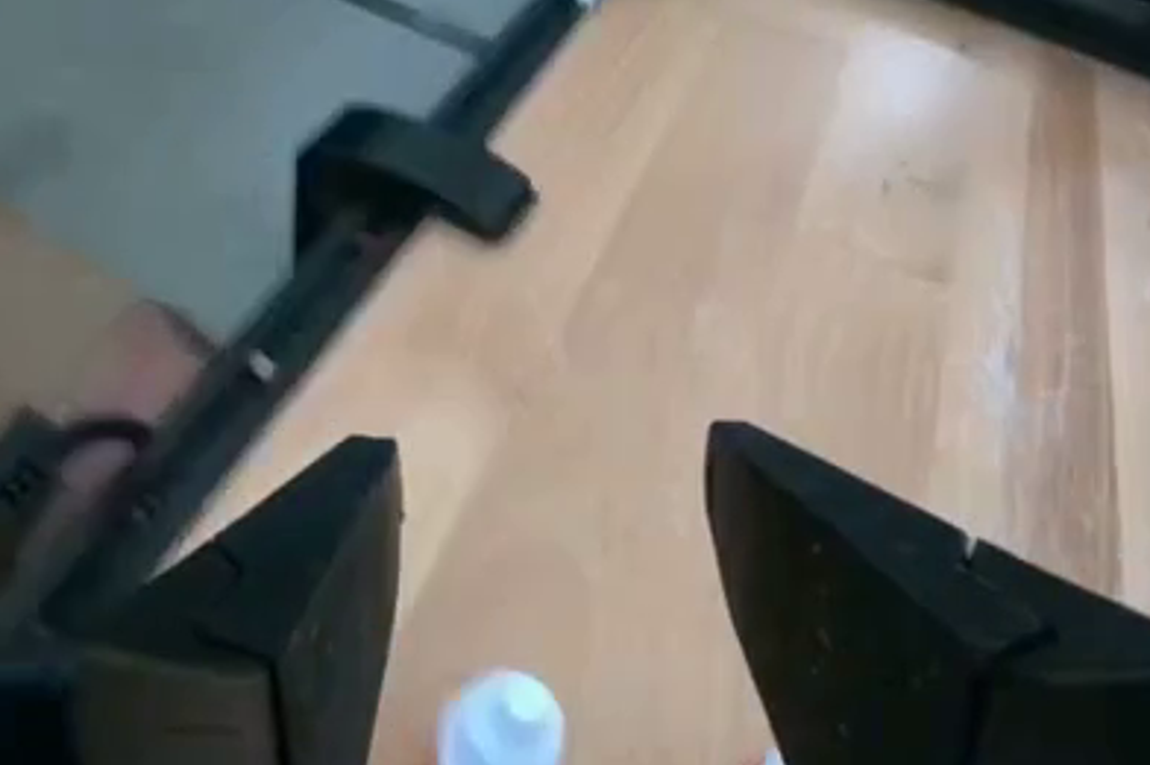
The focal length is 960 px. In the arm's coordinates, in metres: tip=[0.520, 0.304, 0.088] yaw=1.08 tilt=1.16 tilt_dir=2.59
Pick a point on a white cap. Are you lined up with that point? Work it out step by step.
White cap: pixel (503, 719)
Spot straight below the gripper: (459, 733)
Error right in the image ≈ 0.000 m
Error up in the image ≈ -0.013 m
Image right, in the arm's axes = (cos(yaw), sin(yaw)) = (cos(1.08), sin(1.08)) = (0.471, 0.882)
Image up, in the arm's axes = (-sin(yaw), cos(yaw)) = (-0.882, 0.471)
Move = error right × image right + error up × image up = 0.000 × (0.471, 0.882) + (-0.013) × (-0.882, 0.471) = (0.011, -0.006) m
Target = tip + move = (0.520, 0.304) + (0.011, -0.006) = (0.531, 0.298) m
Length of the move = √(0.011² + (-0.006)²) = 0.013 m
Lined up (within 0.02 m)? 0.013 < 0.02, so yes
